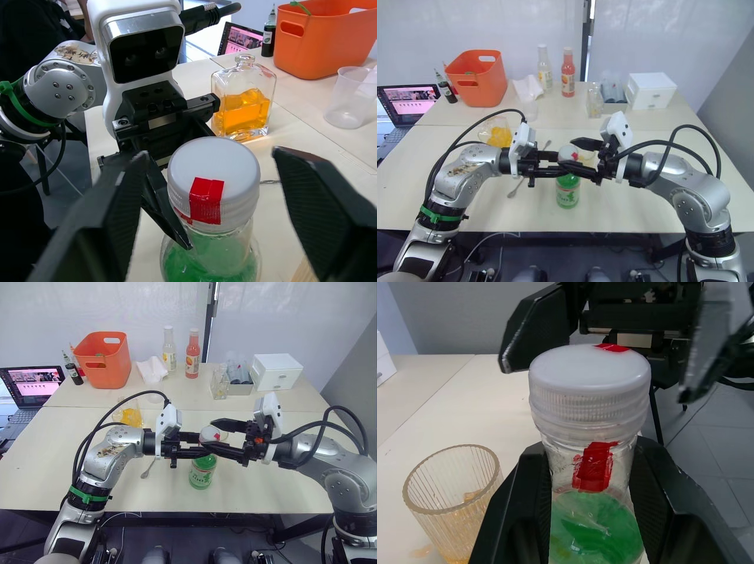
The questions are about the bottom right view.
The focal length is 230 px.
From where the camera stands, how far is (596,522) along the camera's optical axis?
0.321 ft

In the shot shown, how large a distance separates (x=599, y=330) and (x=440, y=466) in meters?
0.170

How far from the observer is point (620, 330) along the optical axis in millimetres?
124

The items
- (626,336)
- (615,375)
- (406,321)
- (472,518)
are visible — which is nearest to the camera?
(615,375)

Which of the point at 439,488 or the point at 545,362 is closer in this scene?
the point at 545,362

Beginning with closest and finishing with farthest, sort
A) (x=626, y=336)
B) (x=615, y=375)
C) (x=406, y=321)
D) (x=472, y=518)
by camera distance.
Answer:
(x=615, y=375), (x=626, y=336), (x=472, y=518), (x=406, y=321)

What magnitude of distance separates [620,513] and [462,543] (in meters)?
0.144

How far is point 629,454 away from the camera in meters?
0.075

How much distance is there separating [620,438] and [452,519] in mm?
147

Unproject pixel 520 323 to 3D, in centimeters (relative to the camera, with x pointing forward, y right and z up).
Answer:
(8.4, -1.6, 3.6)

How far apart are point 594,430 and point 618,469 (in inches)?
0.80

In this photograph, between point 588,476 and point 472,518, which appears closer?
point 588,476

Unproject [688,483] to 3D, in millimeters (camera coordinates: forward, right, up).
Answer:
(62, 33, -16)

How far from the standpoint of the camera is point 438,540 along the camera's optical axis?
0.177m

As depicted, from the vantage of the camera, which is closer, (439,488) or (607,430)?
(607,430)

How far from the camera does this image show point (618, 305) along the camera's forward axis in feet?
0.383

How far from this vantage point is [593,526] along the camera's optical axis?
0.100 metres

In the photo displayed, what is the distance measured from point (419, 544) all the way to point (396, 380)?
17.44 inches

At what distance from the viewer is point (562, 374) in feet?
0.205

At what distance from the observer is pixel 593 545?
0.102 metres

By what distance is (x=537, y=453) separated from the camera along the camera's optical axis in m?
0.078

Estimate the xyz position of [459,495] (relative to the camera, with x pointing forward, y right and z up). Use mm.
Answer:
(214, -97, -67)

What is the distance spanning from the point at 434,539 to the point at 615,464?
173mm
